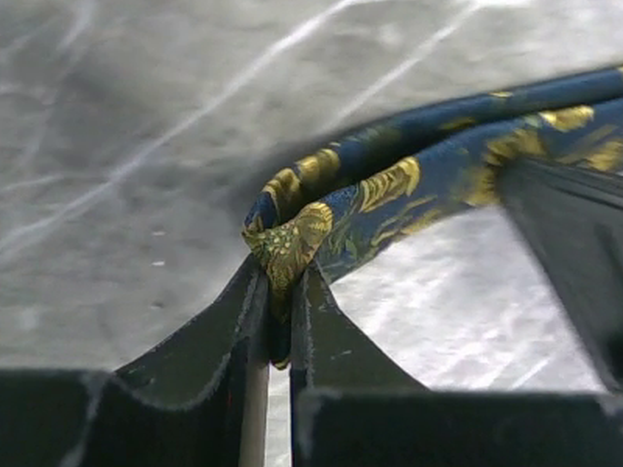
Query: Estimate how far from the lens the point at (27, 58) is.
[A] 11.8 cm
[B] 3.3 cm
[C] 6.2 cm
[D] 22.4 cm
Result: A
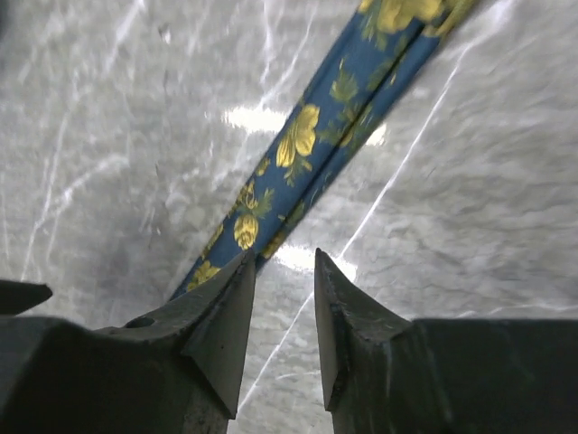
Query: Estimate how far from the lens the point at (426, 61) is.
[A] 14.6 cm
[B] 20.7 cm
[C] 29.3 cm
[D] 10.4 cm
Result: B
